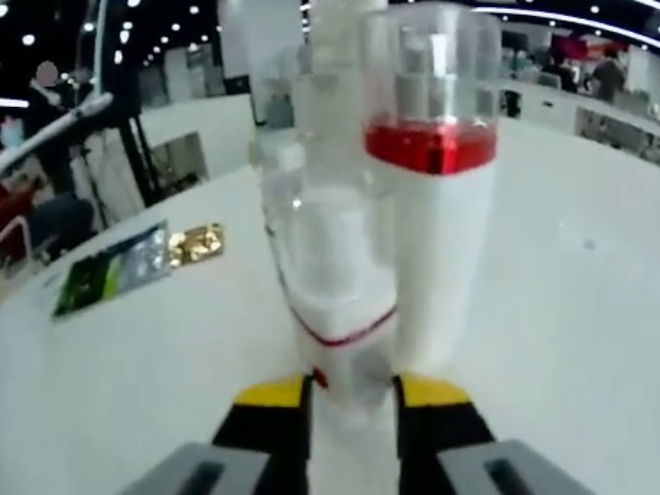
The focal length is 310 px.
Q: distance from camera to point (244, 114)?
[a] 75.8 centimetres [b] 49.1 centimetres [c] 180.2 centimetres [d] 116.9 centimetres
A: c
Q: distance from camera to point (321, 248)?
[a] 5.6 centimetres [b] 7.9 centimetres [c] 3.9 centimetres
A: b
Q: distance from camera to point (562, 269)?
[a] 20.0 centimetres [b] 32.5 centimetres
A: a
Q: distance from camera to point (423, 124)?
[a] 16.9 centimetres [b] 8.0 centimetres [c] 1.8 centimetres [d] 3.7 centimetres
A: b
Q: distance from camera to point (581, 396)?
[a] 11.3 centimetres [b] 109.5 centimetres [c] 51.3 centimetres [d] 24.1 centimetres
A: a
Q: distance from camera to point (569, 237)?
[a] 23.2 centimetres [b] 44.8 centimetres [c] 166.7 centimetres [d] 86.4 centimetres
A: a
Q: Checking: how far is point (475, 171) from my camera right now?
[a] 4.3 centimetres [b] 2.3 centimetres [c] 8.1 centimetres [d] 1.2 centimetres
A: c
